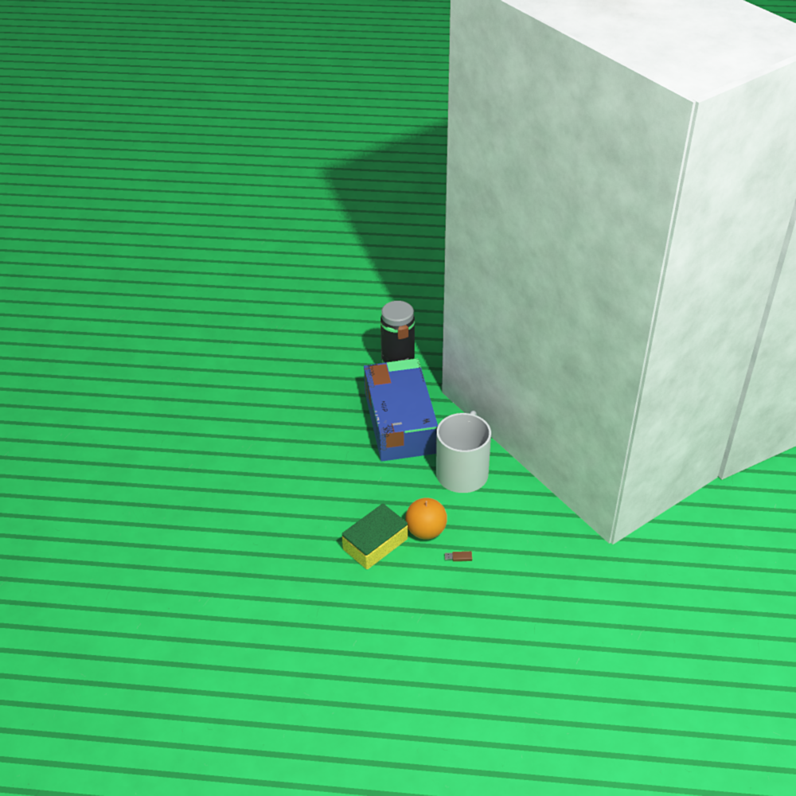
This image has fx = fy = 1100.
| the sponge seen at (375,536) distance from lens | 169 centimetres |
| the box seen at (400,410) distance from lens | 185 centimetres |
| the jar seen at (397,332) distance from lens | 190 centimetres |
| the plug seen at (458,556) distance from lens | 170 centimetres |
